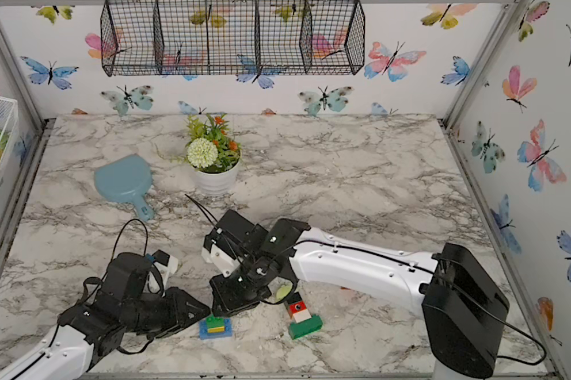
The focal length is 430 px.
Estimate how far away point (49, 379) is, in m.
0.521
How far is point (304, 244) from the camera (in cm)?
57.8
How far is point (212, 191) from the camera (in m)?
1.064
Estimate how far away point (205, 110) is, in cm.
125.8
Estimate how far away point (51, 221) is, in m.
1.035
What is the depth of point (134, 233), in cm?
101.4
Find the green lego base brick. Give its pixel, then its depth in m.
(301, 329), 0.852 m
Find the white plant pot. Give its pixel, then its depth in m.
(208, 181), 1.032 m
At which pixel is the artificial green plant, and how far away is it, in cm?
(210, 149), 93.3 cm
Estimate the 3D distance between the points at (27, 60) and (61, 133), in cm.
21.3
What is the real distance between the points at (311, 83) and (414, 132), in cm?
32.5
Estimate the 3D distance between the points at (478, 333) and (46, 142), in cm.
109.9
